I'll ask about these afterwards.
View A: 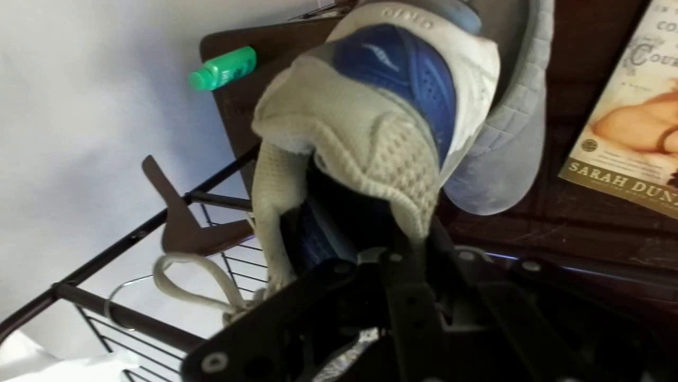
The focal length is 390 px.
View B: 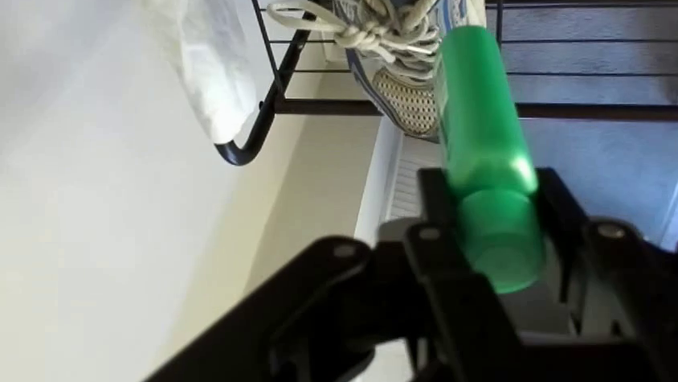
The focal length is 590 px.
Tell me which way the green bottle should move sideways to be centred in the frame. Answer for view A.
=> right
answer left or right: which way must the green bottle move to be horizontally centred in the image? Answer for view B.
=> left
